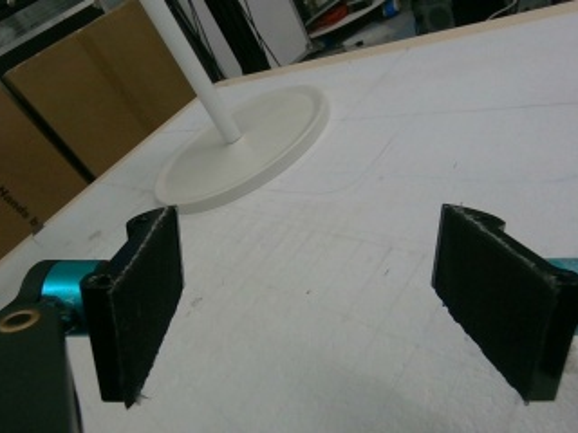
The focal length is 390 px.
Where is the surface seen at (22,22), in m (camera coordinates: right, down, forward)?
(-1.385, -1.010, 1.947)

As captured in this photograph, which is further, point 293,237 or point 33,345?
point 293,237

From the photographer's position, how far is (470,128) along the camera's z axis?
26.7cm

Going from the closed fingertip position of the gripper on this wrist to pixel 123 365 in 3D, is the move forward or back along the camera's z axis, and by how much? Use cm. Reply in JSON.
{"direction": "back", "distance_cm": 4.2}

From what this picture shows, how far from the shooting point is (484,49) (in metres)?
0.34

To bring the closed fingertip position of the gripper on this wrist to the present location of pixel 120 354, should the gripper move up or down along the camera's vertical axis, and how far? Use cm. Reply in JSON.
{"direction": "down", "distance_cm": 1.9}

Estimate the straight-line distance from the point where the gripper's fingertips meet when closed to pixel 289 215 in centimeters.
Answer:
17.5

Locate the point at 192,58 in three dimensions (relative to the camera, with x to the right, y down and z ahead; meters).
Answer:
(-0.093, -0.152, 0.370)

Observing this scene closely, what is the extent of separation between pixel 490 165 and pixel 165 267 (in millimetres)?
207

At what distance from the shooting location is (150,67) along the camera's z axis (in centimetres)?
187.6

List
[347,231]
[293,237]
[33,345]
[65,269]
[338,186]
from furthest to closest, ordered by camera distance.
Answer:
[338,186] → [293,237] → [347,231] → [65,269] → [33,345]

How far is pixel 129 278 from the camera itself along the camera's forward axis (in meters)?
0.07

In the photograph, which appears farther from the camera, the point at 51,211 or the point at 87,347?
the point at 51,211

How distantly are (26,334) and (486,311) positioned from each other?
0.09m

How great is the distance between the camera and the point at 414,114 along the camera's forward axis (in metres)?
0.32

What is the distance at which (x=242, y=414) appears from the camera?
0.595 feet

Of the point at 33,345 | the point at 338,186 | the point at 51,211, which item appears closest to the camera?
the point at 33,345

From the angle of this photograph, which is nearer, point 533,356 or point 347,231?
point 533,356

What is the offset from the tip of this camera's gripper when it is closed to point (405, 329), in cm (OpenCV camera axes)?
(4.9, 4.4, 6.6)

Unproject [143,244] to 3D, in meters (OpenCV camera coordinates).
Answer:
(-0.031, 0.006, 0.083)

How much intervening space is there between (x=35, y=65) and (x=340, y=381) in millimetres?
1944

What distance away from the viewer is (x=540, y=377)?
2.83 inches

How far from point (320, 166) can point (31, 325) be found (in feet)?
0.90

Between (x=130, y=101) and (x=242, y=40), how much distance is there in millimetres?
664

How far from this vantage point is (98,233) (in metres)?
0.44

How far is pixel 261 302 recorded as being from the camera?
0.23 meters

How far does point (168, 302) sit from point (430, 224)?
0.540ft
